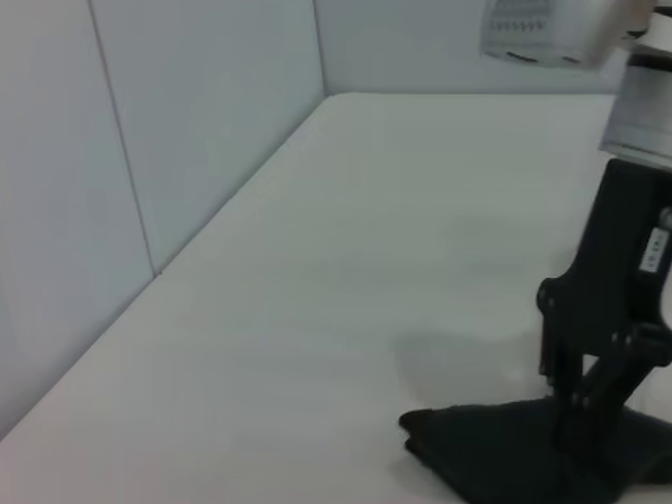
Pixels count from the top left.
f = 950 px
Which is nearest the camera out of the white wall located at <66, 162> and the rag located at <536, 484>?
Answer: the rag
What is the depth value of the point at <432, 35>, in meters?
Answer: roughly 0.956 meters
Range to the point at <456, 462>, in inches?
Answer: roughly 19.5 inches
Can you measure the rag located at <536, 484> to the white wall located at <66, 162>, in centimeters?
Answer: roughly 34.7 centimeters
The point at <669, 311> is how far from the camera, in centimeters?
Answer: roughly 62.1 centimeters
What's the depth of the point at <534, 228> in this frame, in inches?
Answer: roughly 28.8 inches
